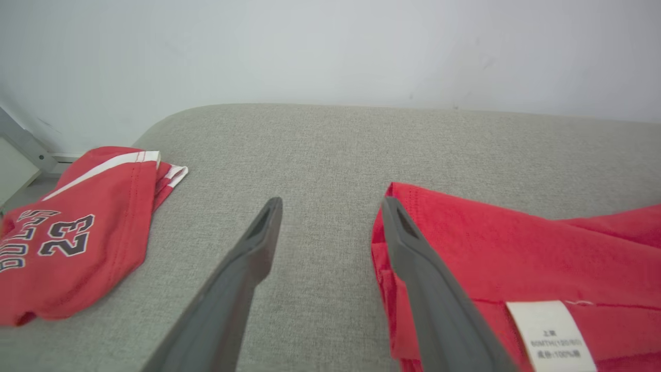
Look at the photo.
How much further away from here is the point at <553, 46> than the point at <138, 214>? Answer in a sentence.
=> The point at <553, 46> is 18.2 centimetres farther back.
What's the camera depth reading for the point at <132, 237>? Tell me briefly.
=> Roughly 18.4 centimetres.
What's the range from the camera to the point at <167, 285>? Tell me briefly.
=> 16.5 centimetres, roughly.
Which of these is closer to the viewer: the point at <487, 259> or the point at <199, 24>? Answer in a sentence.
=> It looks like the point at <487, 259> is nearer.
